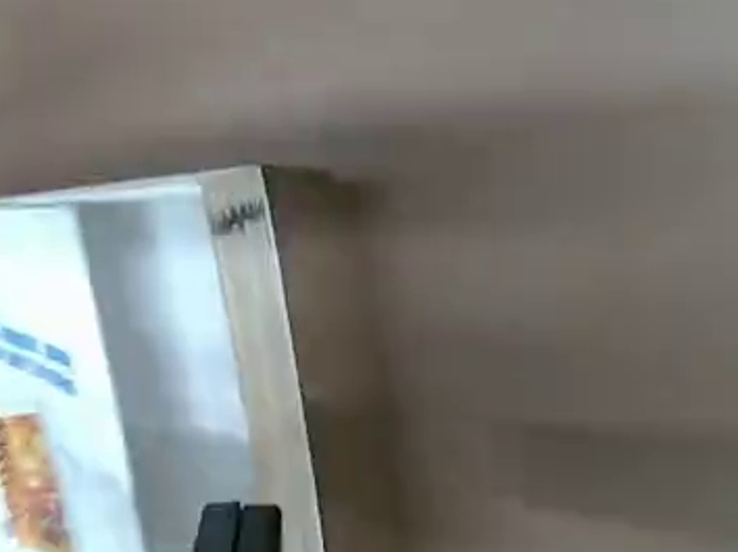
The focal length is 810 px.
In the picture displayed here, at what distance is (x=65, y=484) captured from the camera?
0.680 ft

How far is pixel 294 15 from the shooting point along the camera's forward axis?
0.20 meters

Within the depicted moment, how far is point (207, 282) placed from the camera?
0.18 meters

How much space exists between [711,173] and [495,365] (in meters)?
0.07

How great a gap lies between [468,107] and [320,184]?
1.71 inches

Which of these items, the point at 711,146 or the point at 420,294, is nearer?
the point at 711,146

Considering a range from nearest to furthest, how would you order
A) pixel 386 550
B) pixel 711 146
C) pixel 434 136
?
pixel 711 146 < pixel 434 136 < pixel 386 550

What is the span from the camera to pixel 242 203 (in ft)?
0.64

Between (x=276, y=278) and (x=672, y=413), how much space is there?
0.10 m

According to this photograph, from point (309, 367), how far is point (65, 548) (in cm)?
8.2

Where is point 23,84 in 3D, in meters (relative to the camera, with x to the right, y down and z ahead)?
(-0.107, -0.060, 0.240)

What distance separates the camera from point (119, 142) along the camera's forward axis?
9.07 inches

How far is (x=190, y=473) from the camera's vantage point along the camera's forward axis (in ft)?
0.63

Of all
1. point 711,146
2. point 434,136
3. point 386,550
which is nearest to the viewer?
point 711,146

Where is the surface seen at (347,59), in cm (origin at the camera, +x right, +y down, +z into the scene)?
(-0.6, -5.3, 19.8)

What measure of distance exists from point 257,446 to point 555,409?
7.2 centimetres

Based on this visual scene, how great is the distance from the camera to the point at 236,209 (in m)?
0.19

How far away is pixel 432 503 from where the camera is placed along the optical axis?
219 mm

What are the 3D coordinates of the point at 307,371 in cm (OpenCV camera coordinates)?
(-1.7, 2.6, 22.4)

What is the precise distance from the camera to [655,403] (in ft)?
0.62

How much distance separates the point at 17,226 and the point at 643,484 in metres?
0.16

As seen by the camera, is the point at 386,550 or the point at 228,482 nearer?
the point at 228,482
